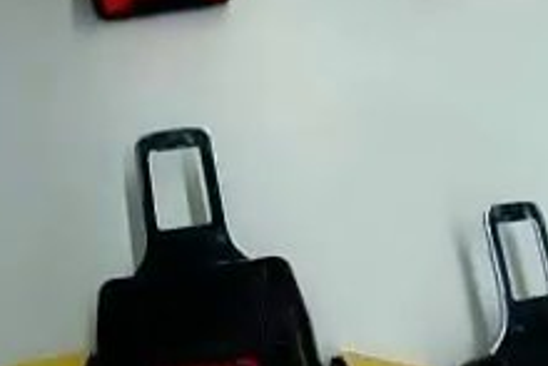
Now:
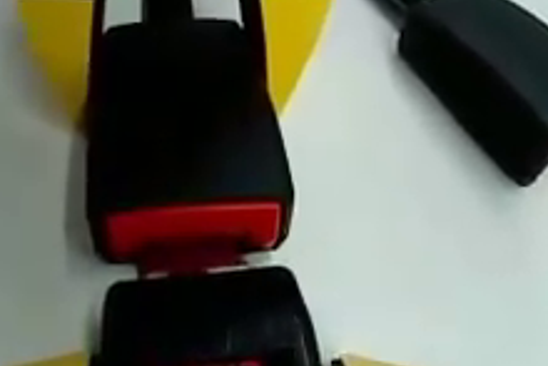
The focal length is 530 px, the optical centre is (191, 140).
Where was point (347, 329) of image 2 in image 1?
[285, 47]
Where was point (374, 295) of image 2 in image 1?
[306, 26]
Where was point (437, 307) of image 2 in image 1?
[360, 36]
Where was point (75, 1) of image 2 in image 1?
out of view
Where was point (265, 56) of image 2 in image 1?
out of view
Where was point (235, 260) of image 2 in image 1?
out of view
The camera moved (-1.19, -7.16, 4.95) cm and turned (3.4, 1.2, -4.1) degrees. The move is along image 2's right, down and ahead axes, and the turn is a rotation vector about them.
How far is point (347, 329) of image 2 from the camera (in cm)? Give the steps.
In image 1: (285, 47)
Lens distortion: too large to triangulate
Depth by eye ~ 13.5 cm
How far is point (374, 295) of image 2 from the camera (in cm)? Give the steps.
In image 1: (306, 26)
Lens distortion: too large to triangulate
Depth by eye ~ 14.1 cm
